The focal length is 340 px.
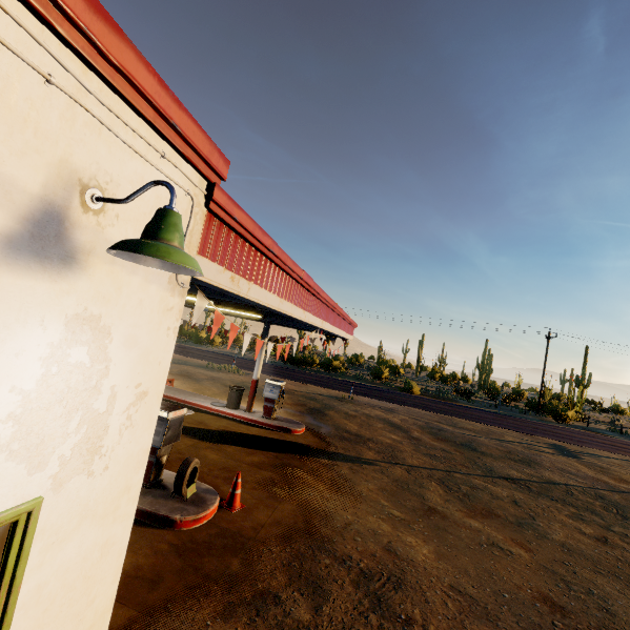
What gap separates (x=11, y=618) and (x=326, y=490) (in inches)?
303

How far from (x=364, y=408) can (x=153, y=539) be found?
15.2m

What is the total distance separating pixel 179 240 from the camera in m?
1.66

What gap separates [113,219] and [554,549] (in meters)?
10.8

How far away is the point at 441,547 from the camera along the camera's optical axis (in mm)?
7132

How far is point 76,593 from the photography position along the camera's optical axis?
222cm

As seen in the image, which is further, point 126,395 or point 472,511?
point 472,511

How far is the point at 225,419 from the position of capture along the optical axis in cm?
1300

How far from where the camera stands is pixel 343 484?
30.6 ft

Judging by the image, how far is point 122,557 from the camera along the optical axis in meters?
2.62

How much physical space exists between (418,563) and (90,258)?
7.40 metres

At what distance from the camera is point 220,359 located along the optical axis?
96.6 feet

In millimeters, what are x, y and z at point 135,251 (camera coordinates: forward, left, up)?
(1457, 792, 278)

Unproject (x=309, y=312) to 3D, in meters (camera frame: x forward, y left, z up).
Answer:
(7.08, 0.12, 0.05)

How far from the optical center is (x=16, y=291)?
60.1 inches

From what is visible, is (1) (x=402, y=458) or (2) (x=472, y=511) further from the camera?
(1) (x=402, y=458)

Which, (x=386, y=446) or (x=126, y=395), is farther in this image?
(x=386, y=446)

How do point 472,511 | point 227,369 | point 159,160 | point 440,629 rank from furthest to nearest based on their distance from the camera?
point 227,369
point 472,511
point 440,629
point 159,160

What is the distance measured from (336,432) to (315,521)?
23.8ft

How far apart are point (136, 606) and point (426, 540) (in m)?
5.67

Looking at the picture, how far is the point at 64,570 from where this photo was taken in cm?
210

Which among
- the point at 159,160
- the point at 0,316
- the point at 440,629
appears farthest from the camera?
the point at 440,629

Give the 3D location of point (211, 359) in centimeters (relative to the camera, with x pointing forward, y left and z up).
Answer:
(2812, 869, -370)
